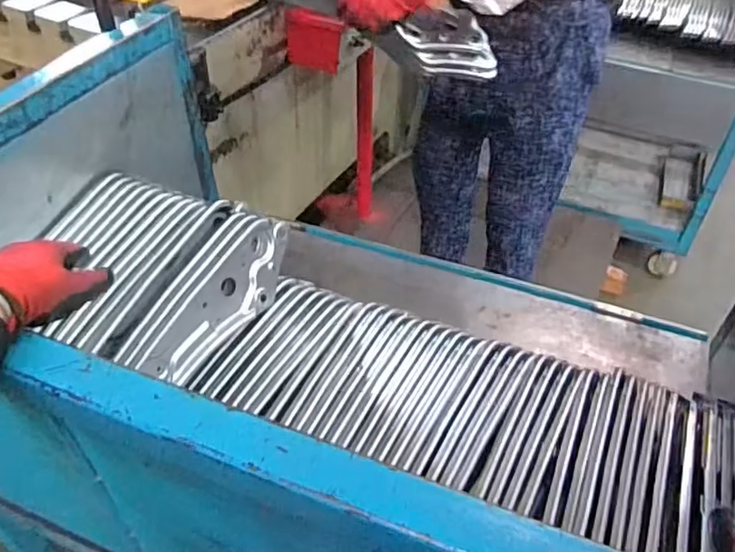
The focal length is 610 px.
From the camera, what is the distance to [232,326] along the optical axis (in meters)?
0.82

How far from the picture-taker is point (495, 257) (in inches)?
54.93

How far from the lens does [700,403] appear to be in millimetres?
761

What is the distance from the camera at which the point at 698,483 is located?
2.254ft

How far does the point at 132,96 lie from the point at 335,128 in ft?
3.35

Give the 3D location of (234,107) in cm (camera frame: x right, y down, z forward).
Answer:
(-29.9, -37.9, 137.3)

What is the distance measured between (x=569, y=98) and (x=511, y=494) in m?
0.78

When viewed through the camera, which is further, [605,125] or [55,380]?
[605,125]

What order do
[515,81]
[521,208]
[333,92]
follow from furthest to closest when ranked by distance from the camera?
[333,92]
[521,208]
[515,81]

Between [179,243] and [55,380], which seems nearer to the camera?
[55,380]

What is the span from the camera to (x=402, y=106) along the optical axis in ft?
7.55

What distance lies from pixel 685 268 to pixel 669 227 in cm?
22.4

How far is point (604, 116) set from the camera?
7.388 ft

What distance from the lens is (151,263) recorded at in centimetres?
78.7

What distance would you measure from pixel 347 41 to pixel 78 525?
1191 millimetres

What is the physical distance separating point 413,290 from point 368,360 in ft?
1.08

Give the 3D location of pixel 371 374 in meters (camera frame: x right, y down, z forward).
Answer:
(0.005, 0.131, 0.809)

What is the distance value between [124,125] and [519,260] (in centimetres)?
86.3

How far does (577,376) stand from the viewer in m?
0.80

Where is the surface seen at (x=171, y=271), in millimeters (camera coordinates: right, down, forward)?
(-251, -6, 780)

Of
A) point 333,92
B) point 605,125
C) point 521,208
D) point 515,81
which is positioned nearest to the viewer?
point 515,81

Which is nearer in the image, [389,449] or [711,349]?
[389,449]

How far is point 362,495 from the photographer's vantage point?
1.219ft
